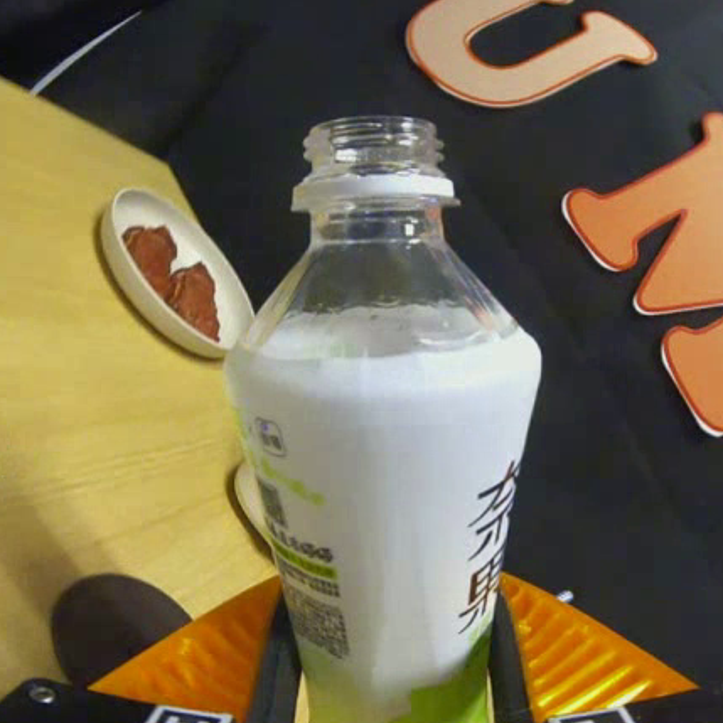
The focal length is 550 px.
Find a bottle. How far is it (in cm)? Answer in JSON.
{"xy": [386, 467], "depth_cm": 8.2}
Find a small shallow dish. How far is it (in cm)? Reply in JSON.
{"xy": [172, 270], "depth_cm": 55.7}
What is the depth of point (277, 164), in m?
0.669
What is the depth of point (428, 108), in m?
0.622
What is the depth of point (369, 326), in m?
0.084
